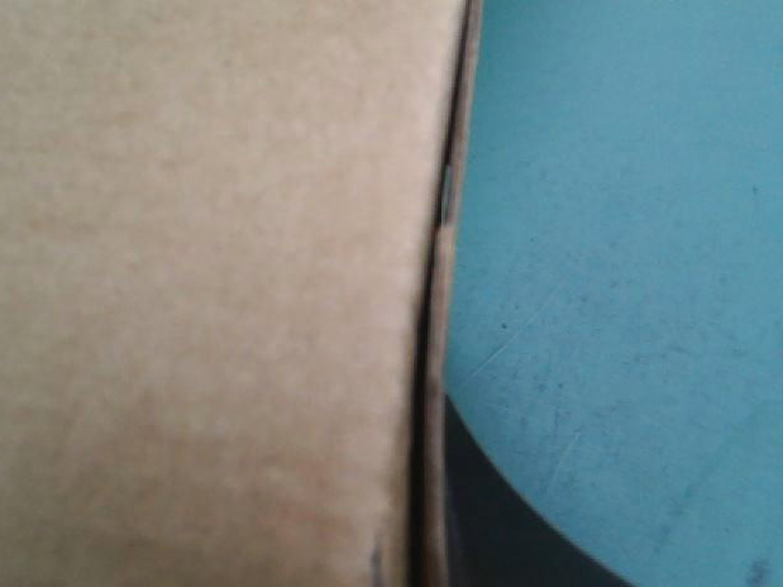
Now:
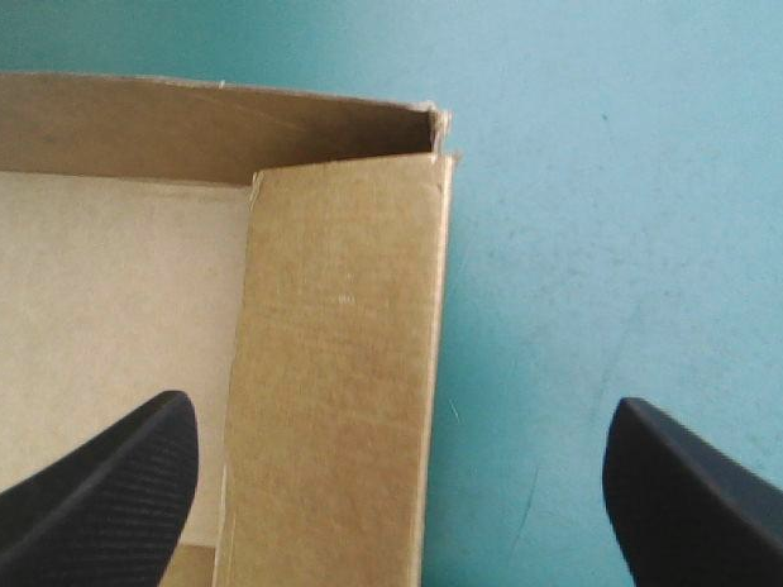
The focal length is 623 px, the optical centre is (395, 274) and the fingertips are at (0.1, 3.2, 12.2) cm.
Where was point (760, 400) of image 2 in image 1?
out of view
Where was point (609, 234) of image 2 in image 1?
[733, 318]
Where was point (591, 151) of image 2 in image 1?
[731, 221]
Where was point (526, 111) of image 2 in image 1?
[665, 161]
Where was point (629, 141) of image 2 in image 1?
[779, 222]
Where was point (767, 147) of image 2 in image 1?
out of view
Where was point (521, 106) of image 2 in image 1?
[661, 154]
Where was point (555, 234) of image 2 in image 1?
[667, 299]
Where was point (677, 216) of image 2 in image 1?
out of view
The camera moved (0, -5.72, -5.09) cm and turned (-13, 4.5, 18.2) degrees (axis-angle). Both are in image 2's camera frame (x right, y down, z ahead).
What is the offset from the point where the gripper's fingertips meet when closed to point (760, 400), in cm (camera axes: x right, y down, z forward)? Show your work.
In image 1: out of view, so can't triangulate
Depth ≈ 28.6 cm
Right of the camera ≈ 16.6 cm
Down from the camera ≈ 5.7 cm
Offset = (right, down, depth) − fingertips = (16.6, 5.7, 28.6) − (0.1, 3.2, 12.2) = (16.5, 2.5, 16.4) cm
Between the fingers? no
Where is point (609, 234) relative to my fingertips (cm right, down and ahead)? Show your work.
In image 1: (733, 318)
Lens distortion: small
Corrected for the turn = (733, 318) rotated by (13, -4.5, -18.2) degrees = (656, 79)
Shift in y = 79 − 234 = -155 px
Pixels from centre = 79 − 274 = -195 px
Depth = (focal length × move down − pixels from centre × move ahead) / shift = (623 × (-5.72) − (-195) × (-5.09)) / (-155) = (-3563.56 − 992.55) / (-155) = -4556.11 / (-155) = 29.4 cm
Right of the camera = (x − centre x) × depth / focal length = (609 − 395) × 29.4 / 623 = 10.1 cm
Down from the camera = (y − centre y) × depth / focal length = (234 − 274) × 29.4 / 623 = -1.9 cm
Offset = (right, down, depth) − fingertips = (10.1, -1.9, 29.4) − (0.1, 3.2, 12.2) = (10.0, -5.1, 17.2) cm
Between the fingers? no
